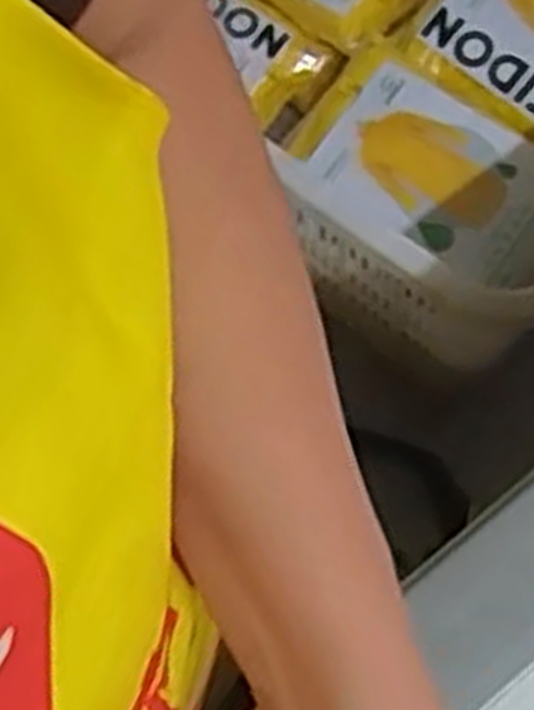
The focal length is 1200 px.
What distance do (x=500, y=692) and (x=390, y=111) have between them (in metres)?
0.889

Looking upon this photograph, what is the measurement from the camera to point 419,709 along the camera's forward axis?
32.5cm

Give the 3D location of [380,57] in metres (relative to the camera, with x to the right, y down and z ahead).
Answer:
(0.119, -0.313, 1.253)

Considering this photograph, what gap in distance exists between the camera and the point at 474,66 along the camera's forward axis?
4.188 feet

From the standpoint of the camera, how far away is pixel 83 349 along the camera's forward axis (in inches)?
9.38

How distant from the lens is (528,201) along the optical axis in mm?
1187

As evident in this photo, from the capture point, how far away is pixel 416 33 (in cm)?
129.3

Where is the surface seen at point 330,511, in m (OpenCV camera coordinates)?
(0.017, 0.043, 0.330)

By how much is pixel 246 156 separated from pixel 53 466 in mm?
128

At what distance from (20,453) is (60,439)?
1.2cm

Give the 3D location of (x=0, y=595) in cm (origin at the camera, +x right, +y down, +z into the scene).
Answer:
(-5.0, 4.5, 22.7)

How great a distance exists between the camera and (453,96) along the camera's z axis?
1.238m

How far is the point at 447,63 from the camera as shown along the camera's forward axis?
1.266 meters

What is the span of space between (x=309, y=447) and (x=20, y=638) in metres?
0.117

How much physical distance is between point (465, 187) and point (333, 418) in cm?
89.7

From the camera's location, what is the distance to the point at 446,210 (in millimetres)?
1197

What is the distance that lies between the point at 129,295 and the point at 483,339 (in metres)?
0.923

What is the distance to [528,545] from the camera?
44.8cm

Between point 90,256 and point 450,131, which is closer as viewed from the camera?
point 90,256
